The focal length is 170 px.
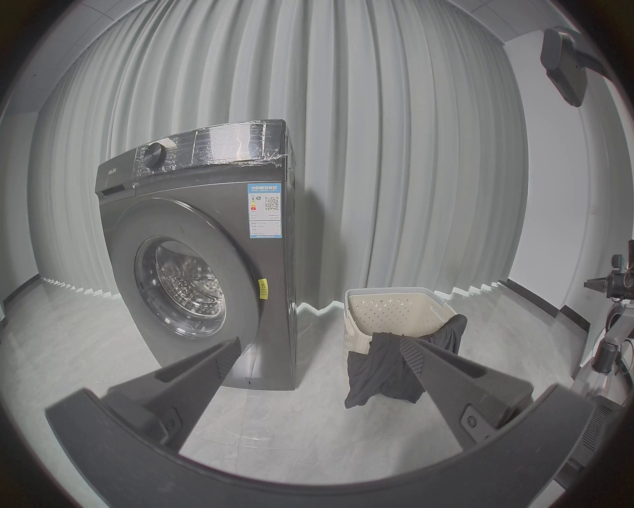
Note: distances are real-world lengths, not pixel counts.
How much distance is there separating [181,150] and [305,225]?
0.704m

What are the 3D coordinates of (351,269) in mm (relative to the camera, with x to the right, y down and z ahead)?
(207, 95, 1018)

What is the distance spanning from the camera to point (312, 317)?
99.7 centimetres

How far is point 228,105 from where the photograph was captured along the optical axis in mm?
664

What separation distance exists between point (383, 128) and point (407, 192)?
15.57 inches

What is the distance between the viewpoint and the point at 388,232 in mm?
945

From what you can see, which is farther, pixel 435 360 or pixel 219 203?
pixel 219 203

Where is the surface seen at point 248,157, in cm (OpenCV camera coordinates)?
(-12.8, -17.8, 28.2)

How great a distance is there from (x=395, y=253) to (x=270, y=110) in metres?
1.043

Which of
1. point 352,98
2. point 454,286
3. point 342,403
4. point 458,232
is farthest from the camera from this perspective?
point 454,286

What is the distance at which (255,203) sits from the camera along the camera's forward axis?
1.050 feet

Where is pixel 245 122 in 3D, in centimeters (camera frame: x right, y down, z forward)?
(-14.0, -25.6, 27.0)

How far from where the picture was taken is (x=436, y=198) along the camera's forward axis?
0.941 m

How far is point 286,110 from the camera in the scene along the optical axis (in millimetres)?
656

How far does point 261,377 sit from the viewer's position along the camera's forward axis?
499 mm

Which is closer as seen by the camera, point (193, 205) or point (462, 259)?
point (193, 205)

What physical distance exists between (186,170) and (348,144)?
0.813 meters

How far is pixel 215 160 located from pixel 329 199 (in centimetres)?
61.8

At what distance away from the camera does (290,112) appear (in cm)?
66.7

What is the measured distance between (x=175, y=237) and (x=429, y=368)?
44.4cm

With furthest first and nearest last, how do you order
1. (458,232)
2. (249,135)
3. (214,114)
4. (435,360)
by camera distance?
1. (458,232)
2. (214,114)
3. (249,135)
4. (435,360)

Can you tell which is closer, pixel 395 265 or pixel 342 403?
pixel 342 403

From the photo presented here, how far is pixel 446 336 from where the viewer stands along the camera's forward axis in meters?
0.409
